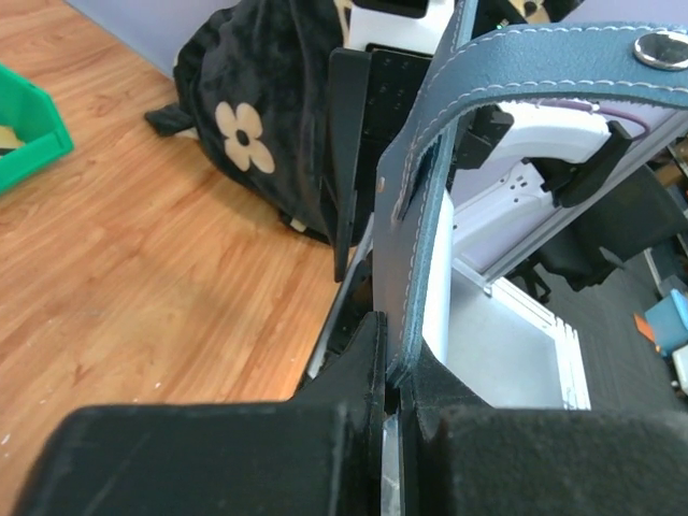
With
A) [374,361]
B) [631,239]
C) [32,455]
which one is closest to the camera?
[374,361]

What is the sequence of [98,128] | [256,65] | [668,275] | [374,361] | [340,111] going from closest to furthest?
[374,361]
[340,111]
[256,65]
[98,128]
[668,275]

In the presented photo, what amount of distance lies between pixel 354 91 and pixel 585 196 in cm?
46.4

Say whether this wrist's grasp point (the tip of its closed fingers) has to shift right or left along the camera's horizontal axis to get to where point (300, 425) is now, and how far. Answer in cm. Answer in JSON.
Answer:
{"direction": "left", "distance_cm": 1.9}

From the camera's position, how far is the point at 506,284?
1028 millimetres

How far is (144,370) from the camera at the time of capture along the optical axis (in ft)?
1.656

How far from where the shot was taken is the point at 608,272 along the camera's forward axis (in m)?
2.288

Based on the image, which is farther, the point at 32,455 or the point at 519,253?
the point at 519,253

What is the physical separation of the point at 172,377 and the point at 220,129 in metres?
0.368

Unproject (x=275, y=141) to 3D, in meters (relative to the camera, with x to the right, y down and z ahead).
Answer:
(-0.093, -0.162, 0.661)

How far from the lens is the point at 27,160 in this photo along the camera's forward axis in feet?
1.774

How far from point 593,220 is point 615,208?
0.137 metres

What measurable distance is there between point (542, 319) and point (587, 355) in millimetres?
2158

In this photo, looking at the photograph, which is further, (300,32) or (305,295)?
(305,295)

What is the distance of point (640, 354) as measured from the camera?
3.287 metres

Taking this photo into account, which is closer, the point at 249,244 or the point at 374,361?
the point at 374,361

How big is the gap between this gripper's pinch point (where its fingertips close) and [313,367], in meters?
0.490

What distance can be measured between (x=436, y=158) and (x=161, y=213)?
1.950 ft

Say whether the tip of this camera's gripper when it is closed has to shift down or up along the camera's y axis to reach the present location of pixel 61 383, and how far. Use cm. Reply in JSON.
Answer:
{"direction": "down", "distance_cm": 9.7}

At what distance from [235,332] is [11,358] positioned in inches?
8.53

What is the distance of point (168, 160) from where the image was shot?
705 millimetres

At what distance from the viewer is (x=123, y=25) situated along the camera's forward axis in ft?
2.711

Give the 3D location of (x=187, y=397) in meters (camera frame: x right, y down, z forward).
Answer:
(-0.164, 0.148, 0.510)

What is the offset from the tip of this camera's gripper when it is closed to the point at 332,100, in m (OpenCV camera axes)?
(-0.022, -0.104, 0.102)

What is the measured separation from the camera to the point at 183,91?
0.740 metres

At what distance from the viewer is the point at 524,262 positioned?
2624 millimetres

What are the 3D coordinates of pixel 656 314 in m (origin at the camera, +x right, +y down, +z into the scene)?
(2.717, 0.492, 3.737)
